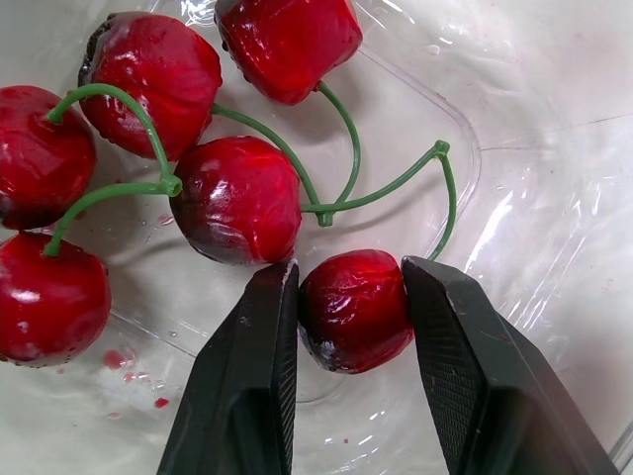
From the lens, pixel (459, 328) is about 66 millimetres away.
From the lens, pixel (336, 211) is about 105 millimetres away.
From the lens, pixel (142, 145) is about 85 millimetres away.
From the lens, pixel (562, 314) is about 116 millimetres away.
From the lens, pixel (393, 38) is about 107 millimetres away.
